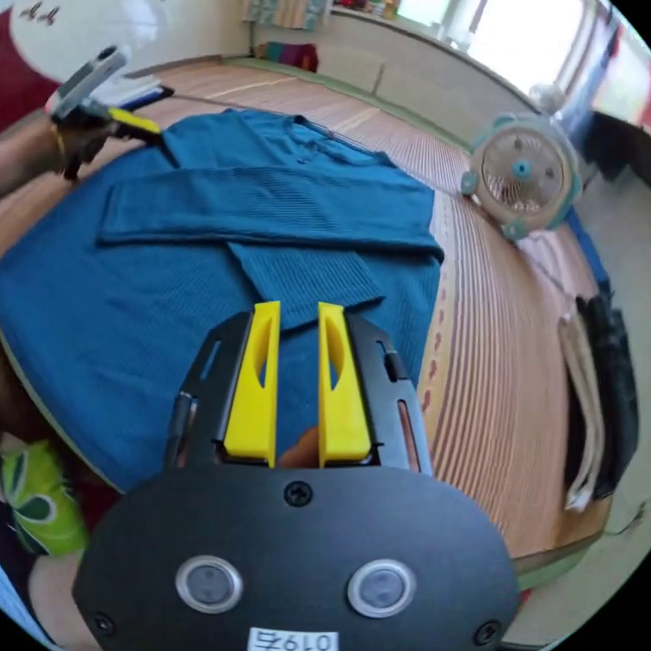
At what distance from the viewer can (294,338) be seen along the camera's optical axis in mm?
379

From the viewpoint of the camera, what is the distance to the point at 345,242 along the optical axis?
483 millimetres

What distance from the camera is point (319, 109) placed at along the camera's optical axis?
3.135 ft

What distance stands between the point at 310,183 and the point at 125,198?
1.507 feet

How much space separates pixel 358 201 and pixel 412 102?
2.258 metres

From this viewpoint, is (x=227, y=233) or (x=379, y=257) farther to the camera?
(x=379, y=257)

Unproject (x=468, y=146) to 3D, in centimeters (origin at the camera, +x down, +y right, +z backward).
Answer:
(-172.2, 148.9, -177.6)

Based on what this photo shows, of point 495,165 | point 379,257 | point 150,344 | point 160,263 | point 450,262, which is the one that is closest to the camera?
point 150,344

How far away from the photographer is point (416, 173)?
0.850 metres

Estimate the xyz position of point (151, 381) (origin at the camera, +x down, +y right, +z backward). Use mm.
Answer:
(87, -249, -289)

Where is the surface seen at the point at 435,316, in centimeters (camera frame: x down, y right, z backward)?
(-1.7, 23.4, -48.8)

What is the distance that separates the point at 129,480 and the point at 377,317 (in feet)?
1.574

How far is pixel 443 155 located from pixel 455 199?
2.292ft

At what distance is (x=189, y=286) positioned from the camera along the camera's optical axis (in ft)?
1.200

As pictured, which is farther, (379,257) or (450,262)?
(450,262)

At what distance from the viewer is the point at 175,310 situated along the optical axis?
1.122 ft

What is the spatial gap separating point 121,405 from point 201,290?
226 millimetres

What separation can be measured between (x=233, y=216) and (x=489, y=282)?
0.710 m

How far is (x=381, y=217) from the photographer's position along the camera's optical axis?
1.869ft

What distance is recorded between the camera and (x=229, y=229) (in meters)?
0.414

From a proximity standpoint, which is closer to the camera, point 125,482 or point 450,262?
point 125,482

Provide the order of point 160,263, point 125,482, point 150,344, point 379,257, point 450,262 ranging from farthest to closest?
point 450,262 → point 379,257 → point 160,263 → point 150,344 → point 125,482

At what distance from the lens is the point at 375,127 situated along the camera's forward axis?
105.8 cm
